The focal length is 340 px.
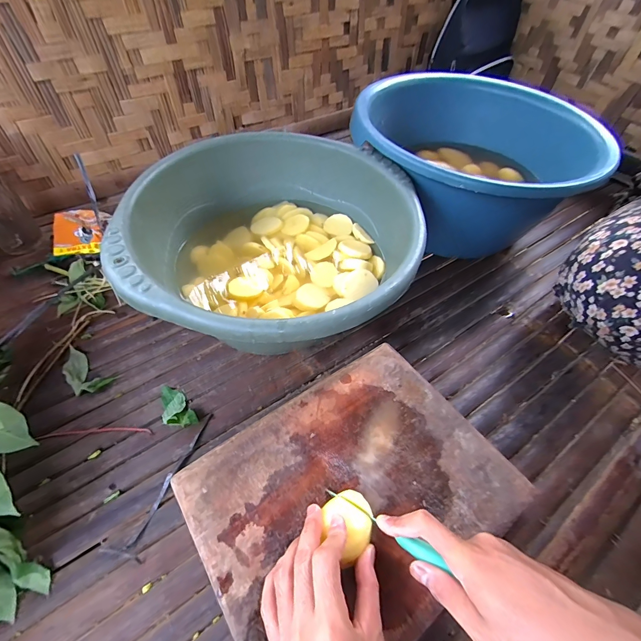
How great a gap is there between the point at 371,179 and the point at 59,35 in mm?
487

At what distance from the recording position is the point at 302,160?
1.698ft

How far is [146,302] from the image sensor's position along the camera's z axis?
31.8cm

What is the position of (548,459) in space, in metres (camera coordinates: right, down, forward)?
(0.262, 0.160, 0.389)

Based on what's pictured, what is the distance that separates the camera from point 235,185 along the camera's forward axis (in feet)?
1.692

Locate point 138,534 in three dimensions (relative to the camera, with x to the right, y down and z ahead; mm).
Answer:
(-176, 208, 333)

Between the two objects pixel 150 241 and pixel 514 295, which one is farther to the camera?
pixel 514 295

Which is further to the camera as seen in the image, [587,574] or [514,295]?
[514,295]

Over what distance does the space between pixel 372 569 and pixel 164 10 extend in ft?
2.570

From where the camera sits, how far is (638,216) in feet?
1.268

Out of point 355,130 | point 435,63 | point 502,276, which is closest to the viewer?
point 355,130

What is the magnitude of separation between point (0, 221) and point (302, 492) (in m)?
0.575

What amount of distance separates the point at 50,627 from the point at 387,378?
38.5 cm

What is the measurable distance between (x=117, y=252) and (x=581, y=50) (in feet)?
3.299

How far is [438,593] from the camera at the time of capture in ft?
0.855

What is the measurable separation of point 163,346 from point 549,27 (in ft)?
3.436

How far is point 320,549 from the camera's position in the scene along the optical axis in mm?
262

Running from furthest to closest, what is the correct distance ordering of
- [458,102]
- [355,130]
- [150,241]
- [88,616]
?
[458,102], [355,130], [150,241], [88,616]

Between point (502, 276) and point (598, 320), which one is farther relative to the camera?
point (502, 276)

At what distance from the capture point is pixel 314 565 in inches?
10.08

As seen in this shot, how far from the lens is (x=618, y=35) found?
674 mm

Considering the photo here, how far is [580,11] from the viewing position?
69.9 cm

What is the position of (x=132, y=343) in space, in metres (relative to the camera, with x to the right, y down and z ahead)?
(-0.257, 0.031, 0.467)
